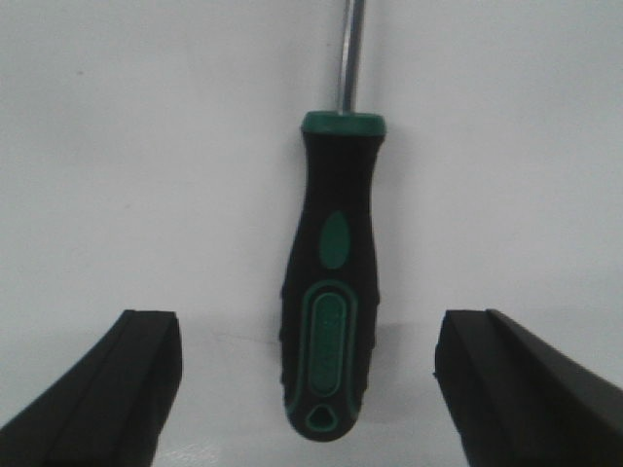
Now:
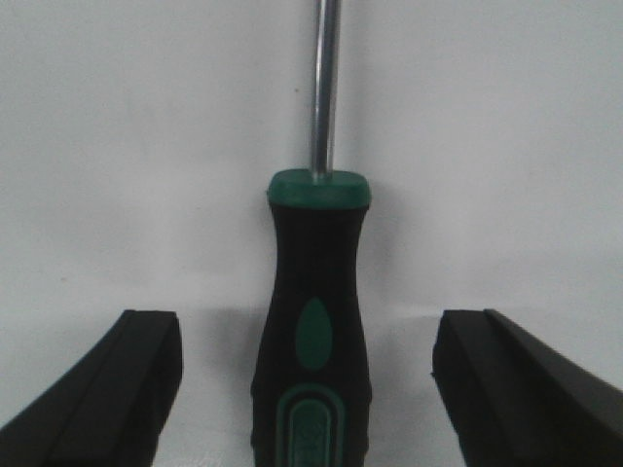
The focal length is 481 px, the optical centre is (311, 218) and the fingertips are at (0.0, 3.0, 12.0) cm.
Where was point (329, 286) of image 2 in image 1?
[351, 200]
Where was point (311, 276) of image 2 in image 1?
[336, 192]
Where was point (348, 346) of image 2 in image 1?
[364, 251]
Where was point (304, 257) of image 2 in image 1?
[331, 177]
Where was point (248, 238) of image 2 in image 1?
[283, 173]
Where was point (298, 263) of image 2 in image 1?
[326, 182]
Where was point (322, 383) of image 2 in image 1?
[340, 280]
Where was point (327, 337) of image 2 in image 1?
[348, 239]
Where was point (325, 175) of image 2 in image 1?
[349, 113]
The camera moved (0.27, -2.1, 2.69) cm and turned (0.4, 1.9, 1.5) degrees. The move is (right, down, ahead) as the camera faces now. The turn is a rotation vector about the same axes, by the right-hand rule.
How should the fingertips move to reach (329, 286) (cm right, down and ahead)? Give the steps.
In image 1: (351, 200)
Lens distortion: small
Without the rotation = (351, 200) rotated by (-0.4, -1.9, -1.5) degrees = (335, 203)
Disparity in y = 203 - 286 = -83 px
Pixels from centre = 203 - 218 = -15 px
Depth = (focal length × move down - pixels from centre × move ahead) / disparity = (481 × (-2.1) - (-15) × 2.69) / (-83) = (-1010.1 - (-40.35)) / (-83) = -969.75 / (-83) = 11.7 cm
Right of the camera = (x - centre x) × depth / focal length = (329 - 311) × 11.7 / 481 = 0.4 cm
Down from the camera = (y - centre y) × depth / focal length = (286 - 218) × 11.7 / 481 = 1.7 cm
From the fingertips = (right, down, depth) - fingertips = (0.4, 1.7, 11.7) - (0.0, 3.0, 12.0) = (0.4, -1.3, -0.3) cm
Between the fingers? maybe
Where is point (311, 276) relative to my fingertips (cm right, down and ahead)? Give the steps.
In image 1: (336, 192)
Lens distortion: small
Without the rotation = (336, 192) rotated by (-0.4, -1.9, -1.5) degrees = (319, 195)
Disparity in y = 195 - 276 = -81 px
Pixels from centre = 195 - 218 = -23 px
Depth = (focal length × move down - pixels from centre × move ahead) / disparity = (481 × (-2.1) - (-23) × 2.69) / (-81) = (-1010.1 - (-61.87)) / (-81) = -948.23 / (-81) = 11.7 cm
Right of the camera = (x - centre x) × depth / focal length = (311 - 311) × 11.7 / 481 = 0.0 cm
Down from the camera = (y - centre y) × depth / focal length = (276 - 218) × 11.7 / 481 = 1.4 cm
From the fingertips = (right, down, depth) - fingertips = (0.0, 1.4, 11.7) - (0.0, 3.0, 12.0) = (0.0, -1.6, -0.3) cm
Between the fingers? maybe
